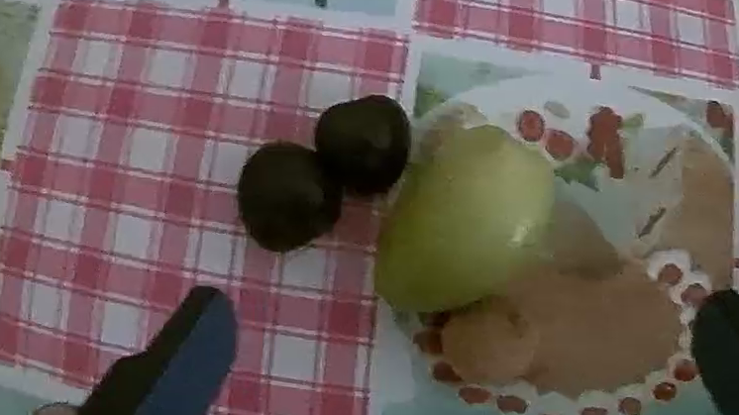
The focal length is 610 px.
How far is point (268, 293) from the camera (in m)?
0.160
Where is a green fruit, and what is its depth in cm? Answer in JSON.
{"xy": [463, 224], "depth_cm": 14.3}
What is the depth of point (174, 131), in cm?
16.8
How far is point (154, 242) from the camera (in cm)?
15.7
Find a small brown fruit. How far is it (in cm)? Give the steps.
Location: (494, 338)
Opposite edges: (446, 364), (533, 327)
Size in pixels = sqrt((533 - 446)^2 + (364 - 327)^2) = 95 px
Actual size ≈ 2.5 cm
Depth = focal length * actual size / size in pixels = 610 * 2.5 / 95 = 16.1 cm
